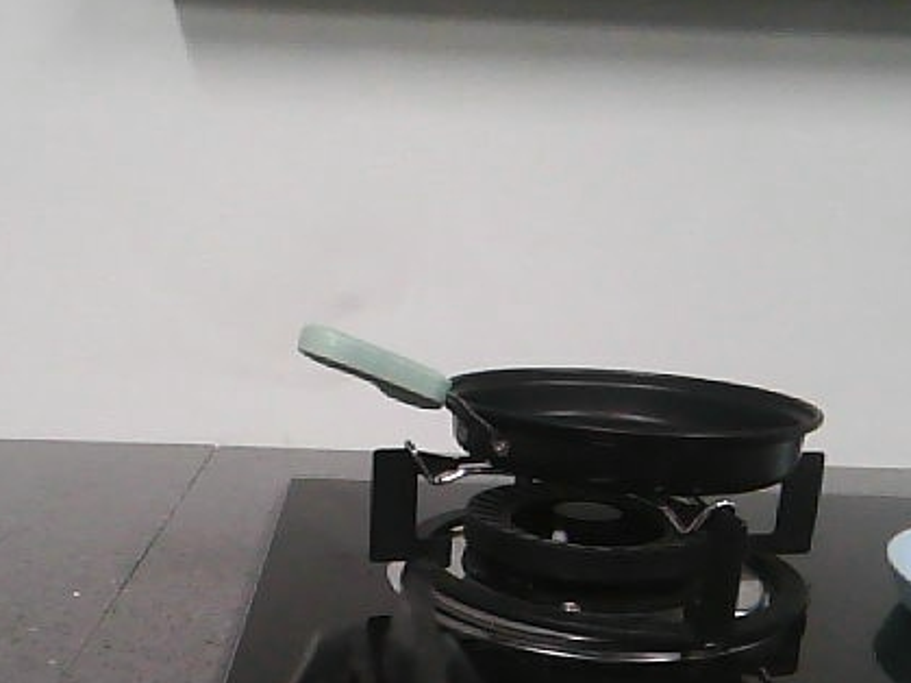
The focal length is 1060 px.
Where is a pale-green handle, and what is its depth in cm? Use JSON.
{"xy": [370, 364], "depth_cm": 40.5}
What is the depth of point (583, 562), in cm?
42.6
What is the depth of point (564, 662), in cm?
40.0
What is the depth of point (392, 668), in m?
0.12
